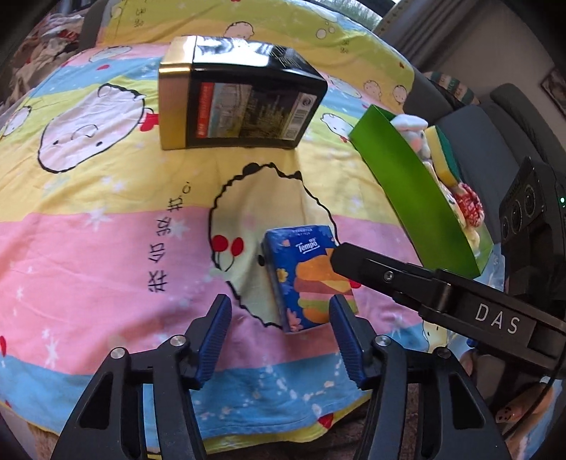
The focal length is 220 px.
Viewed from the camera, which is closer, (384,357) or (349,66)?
(384,357)

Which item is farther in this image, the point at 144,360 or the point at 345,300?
the point at 345,300

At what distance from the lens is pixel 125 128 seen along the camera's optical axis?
16.9cm

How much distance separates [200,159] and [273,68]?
107 millimetres

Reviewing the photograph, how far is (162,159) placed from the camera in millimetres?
172

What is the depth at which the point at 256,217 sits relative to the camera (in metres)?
0.179

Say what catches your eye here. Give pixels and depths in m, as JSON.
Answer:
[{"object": "cartoon-printed cloth", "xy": [105, 219], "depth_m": 0.130}]

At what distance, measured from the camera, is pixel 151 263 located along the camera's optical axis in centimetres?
13.0

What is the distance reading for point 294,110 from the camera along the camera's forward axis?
0.175 meters

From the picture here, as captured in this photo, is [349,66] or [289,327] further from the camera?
[349,66]

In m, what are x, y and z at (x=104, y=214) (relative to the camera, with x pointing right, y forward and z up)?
(-0.140, 0.131, 0.022)

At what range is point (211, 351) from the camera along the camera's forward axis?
8.0 cm

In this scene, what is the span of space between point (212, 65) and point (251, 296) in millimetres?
175

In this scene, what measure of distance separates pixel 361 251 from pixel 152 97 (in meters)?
0.298

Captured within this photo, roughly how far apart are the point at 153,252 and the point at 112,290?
41 millimetres

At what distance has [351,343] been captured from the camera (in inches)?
3.14

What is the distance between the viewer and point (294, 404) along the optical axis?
0.116 meters

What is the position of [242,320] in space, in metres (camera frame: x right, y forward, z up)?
(-0.024, 0.129, -0.048)
